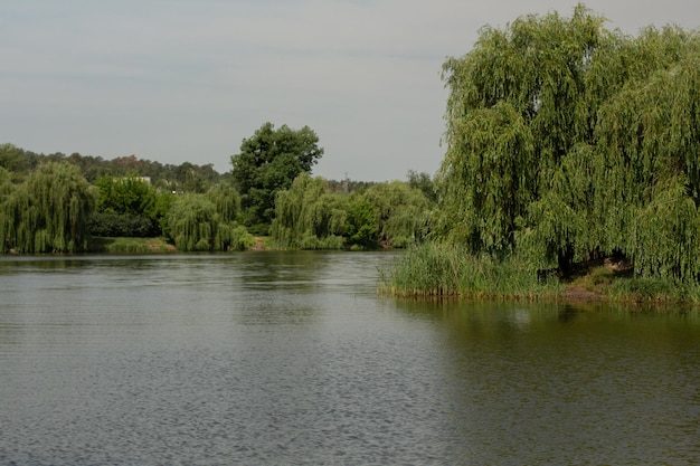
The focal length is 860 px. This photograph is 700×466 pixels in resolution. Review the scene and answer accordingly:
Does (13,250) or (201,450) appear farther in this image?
(13,250)

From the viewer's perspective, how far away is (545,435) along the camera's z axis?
1291cm

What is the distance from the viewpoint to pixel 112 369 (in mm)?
18438

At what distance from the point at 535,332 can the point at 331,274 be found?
27497 mm

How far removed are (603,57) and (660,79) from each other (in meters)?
3.40

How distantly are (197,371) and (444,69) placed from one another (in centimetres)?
2016

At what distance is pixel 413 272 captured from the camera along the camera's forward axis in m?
33.0

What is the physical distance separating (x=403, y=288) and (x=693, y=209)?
11.1 metres

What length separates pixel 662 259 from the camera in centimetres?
2764

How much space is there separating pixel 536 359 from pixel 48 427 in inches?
424

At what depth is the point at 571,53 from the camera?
3145 centimetres

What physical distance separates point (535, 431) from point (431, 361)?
6.32 metres

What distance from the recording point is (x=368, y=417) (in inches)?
553

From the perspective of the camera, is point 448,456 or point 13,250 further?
point 13,250

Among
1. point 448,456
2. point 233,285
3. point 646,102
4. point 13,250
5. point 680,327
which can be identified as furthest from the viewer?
point 13,250

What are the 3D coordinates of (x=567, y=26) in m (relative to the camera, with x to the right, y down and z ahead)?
(8.27, -7.87, 32.59)

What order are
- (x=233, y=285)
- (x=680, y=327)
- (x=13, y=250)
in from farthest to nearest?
1. (x=13, y=250)
2. (x=233, y=285)
3. (x=680, y=327)

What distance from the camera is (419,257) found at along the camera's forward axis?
32.6 metres

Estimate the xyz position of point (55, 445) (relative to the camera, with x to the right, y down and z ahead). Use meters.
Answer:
(-4.27, 3.08, 12.41)

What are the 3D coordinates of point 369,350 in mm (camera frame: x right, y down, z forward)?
(481, 2885, 21047)

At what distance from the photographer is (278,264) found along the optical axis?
62.3 metres

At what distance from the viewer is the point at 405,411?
1444 cm

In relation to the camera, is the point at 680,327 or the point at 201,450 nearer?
the point at 201,450
